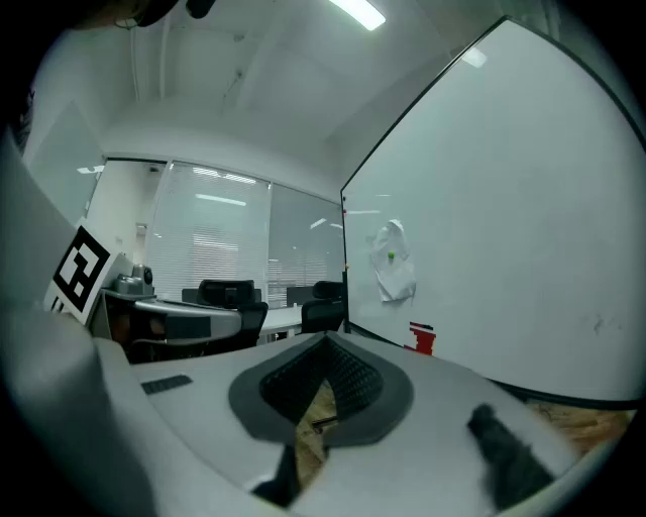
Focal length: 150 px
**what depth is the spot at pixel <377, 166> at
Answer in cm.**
62.8

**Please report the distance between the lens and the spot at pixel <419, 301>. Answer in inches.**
17.0

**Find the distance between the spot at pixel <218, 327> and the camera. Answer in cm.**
11.4

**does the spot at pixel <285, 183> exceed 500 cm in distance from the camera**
no

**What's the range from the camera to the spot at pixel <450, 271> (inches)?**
13.2

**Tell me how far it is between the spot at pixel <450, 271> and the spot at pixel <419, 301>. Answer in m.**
0.144

